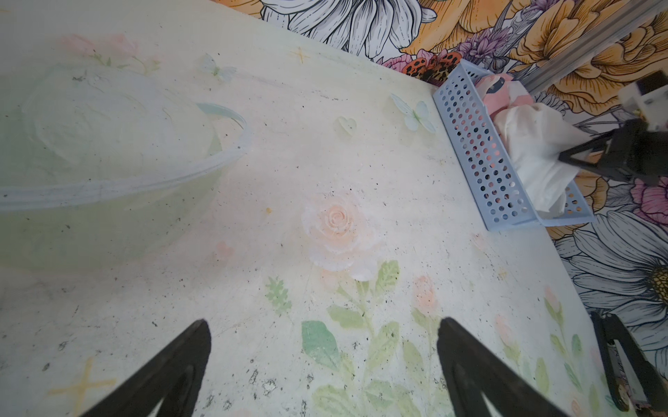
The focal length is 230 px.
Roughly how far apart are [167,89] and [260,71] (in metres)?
0.123

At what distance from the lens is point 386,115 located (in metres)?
0.428

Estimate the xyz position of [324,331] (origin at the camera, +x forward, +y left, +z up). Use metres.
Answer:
(0.236, 0.002, -0.123)

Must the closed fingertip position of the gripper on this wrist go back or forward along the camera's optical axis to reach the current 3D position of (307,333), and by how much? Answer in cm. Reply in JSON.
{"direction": "forward", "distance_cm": 13.4}

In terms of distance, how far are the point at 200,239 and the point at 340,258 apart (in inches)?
5.83

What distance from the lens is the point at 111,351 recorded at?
0.545 ft

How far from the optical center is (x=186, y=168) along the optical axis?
0.777ft

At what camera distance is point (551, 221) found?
1.247 ft

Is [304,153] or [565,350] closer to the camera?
[304,153]

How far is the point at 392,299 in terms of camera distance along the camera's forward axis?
11.28 inches

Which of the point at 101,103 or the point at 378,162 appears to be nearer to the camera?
the point at 101,103

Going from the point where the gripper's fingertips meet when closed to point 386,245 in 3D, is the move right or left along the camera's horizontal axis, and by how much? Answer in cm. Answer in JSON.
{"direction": "right", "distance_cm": 8.3}

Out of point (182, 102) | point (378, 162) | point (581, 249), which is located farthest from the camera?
point (581, 249)

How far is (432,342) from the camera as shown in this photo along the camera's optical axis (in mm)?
289

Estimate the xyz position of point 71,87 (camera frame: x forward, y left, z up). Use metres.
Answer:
(0.219, 0.237, 0.099)

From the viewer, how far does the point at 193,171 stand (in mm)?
239

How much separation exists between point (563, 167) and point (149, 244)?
636 mm

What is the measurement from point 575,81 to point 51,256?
967 mm

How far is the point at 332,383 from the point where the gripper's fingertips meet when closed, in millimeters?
168

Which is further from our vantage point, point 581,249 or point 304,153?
point 581,249

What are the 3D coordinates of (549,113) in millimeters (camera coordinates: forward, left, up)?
(436, -418, 151)

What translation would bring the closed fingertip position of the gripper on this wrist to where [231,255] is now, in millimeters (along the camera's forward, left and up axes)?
(131, 90, 2)

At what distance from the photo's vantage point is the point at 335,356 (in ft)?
0.757

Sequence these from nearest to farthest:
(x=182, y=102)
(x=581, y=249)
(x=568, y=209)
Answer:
(x=182, y=102)
(x=568, y=209)
(x=581, y=249)

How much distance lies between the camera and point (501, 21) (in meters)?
0.473

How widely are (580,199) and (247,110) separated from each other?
0.669m

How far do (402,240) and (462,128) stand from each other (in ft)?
0.953
